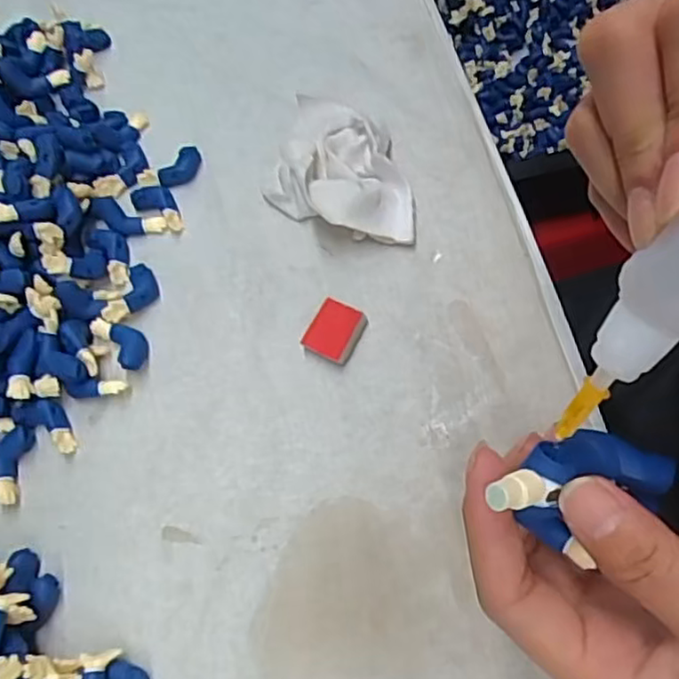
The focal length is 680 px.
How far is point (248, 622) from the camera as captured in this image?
8.90 inches

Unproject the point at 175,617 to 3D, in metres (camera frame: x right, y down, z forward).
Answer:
(-0.054, 0.094, 0.233)

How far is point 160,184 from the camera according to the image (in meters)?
0.312

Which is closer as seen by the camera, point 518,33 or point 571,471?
point 571,471

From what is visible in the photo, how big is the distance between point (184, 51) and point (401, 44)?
0.348ft

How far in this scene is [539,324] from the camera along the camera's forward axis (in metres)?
0.256

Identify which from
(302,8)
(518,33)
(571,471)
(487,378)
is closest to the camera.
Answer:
(571,471)

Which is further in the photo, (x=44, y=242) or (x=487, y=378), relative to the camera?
(x=44, y=242)

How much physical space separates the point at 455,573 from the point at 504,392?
68 millimetres

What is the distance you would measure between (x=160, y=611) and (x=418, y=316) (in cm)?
14.0

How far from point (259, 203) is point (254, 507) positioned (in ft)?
0.428

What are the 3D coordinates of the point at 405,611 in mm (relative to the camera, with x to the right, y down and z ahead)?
(22, 90, 218)

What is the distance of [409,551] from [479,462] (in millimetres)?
76

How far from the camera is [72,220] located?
294mm

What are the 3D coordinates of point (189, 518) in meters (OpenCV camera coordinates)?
(-0.052, 0.064, 0.247)

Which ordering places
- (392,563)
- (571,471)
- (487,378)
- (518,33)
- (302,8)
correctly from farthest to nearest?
(518,33) → (302,8) → (487,378) → (392,563) → (571,471)

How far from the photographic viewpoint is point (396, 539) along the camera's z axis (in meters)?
0.230

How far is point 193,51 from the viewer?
1.146ft

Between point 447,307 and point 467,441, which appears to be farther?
point 447,307

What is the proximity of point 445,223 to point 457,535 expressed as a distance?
128mm

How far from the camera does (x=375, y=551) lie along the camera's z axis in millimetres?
229

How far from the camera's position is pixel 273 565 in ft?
0.763

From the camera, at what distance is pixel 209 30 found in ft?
1.156
